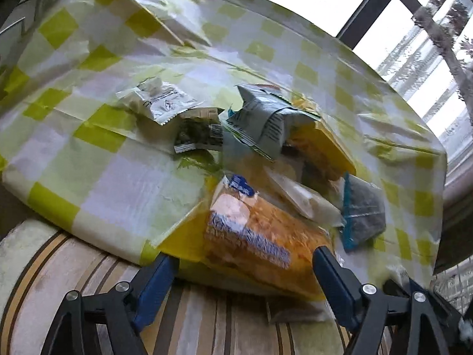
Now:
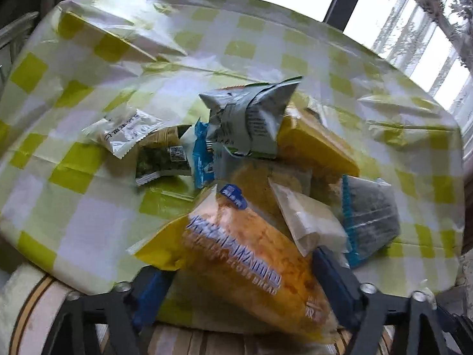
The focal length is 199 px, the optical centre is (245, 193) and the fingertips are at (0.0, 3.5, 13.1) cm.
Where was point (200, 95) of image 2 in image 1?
[237, 86]
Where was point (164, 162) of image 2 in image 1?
[202, 136]
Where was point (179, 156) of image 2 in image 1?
[218, 133]
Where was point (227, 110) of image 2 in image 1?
[260, 105]
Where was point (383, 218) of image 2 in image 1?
[374, 213]
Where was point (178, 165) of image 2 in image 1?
[215, 141]
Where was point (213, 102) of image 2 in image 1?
[249, 95]
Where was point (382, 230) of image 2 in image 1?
[372, 223]
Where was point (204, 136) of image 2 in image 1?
[231, 122]
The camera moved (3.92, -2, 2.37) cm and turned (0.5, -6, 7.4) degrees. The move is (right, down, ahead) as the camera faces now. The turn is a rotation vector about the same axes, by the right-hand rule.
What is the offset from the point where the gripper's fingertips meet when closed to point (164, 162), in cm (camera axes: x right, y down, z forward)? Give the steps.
In image 1: (202, 136)
Lens distortion: small
With the camera's turn undone = (202, 136) rotated by (-0.5, 6, -7.4) degrees = (217, 143)
Shift in x = 217 - 164 = 53 px
Pixels from centre = 217 - 245 = -28 px
Depth = (focal length * move right - pixels from centre * move ahead) / shift = (199 * 3.92 - (-28) * 2.37) / 53 = (780.08 - (-66.36)) / 53 = 846.44 / 53 = 16.0 cm
Right of the camera ≈ -7.0 cm
Down from the camera ≈ -2.7 cm
From the fingertips = (right, down, depth) - fingertips = (-7.0, -2.7, 16.0) - (0.0, 3.5, 13.1) = (-7.0, -6.2, 2.9) cm
Would closing now pinch that exact spot? no
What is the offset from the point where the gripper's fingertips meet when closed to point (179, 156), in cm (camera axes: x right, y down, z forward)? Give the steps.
In image 1: (218, 133)
Lens distortion: small
With the camera's turn undone = (218, 133) rotated by (-0.5, 6, -7.4) degrees = (232, 138)
Shift in x = 232 - 179 = 53 px
Pixels from centre = 232 - 245 = -13 px
Depth = (focal length * move right - pixels from centre * move ahead) / shift = (199 * 3.92 - (-13) * 2.37) / 53 = (780.08 - (-30.81)) / 53 = 810.89 / 53 = 15.3 cm
Right of the camera ≈ -5.3 cm
Down from the camera ≈ -3.0 cm
From the fingertips = (right, down, depth) - fingertips = (-5.3, -3.0, 15.3) - (0.0, 3.5, 13.1) = (-5.3, -6.5, 2.2) cm
Would closing now pinch that exact spot? no
